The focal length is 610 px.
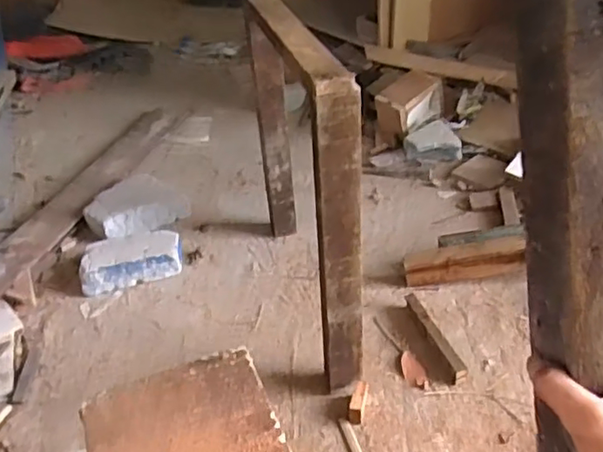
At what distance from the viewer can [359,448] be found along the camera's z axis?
94.2 cm

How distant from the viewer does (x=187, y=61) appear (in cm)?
240.4

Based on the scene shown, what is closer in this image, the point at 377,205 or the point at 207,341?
the point at 207,341

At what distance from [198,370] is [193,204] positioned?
30.39 inches

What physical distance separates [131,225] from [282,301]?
17.40 inches

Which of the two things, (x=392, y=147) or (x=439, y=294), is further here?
(x=392, y=147)

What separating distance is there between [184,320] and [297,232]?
33.6 cm

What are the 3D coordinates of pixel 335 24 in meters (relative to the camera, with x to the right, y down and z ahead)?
(0.154, -0.924, 2.832)

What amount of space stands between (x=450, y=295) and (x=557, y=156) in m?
0.91

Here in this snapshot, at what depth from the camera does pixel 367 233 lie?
1.36 metres

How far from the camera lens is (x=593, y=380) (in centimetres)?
36.8

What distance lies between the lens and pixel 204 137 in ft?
6.10

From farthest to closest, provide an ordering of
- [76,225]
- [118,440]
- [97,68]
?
[97,68], [76,225], [118,440]

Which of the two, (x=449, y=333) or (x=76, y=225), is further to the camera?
(x=76, y=225)

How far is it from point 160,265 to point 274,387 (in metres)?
0.41

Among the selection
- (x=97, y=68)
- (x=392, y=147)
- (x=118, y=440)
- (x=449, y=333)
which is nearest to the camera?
(x=118, y=440)

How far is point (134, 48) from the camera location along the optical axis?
2.55 metres

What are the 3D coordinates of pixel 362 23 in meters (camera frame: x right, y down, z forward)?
(0.222, -0.742, 2.264)

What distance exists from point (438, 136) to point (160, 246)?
78.7cm

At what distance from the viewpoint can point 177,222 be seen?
4.891 ft

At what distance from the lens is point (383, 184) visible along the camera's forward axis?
1.57m

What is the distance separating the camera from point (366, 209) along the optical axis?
1473mm

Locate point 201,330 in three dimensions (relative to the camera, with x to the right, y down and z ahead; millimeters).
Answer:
(-194, 203, 1188)
